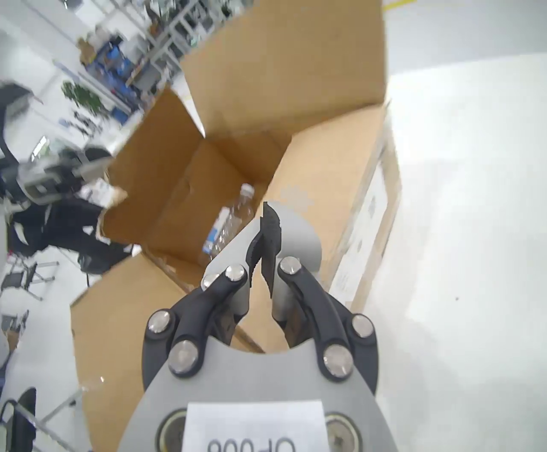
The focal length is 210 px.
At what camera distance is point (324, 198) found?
172 millimetres

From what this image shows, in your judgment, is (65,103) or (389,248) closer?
(389,248)

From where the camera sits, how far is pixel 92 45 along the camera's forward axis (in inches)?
160.47

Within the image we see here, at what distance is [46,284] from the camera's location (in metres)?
3.497

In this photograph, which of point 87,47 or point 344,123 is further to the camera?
point 87,47

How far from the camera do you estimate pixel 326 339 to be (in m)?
0.061

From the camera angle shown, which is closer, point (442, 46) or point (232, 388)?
point (232, 388)

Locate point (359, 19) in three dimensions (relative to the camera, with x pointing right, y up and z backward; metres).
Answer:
(0.074, 0.156, -0.147)

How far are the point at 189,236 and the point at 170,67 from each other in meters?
5.379

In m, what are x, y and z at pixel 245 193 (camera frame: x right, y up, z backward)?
(-0.046, 0.054, -0.445)

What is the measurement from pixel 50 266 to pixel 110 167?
17.298 feet

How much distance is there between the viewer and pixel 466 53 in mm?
946

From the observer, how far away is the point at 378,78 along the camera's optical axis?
16.8cm

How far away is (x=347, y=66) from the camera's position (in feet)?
0.575

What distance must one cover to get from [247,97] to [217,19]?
5228mm

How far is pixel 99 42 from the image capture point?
13.454 ft

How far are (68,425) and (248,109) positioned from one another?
2830 mm
